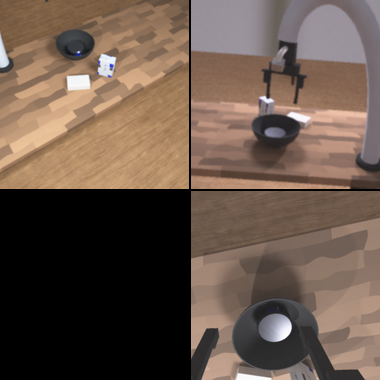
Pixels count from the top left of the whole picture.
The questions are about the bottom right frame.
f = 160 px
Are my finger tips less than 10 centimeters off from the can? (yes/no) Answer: no
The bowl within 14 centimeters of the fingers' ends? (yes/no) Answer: no
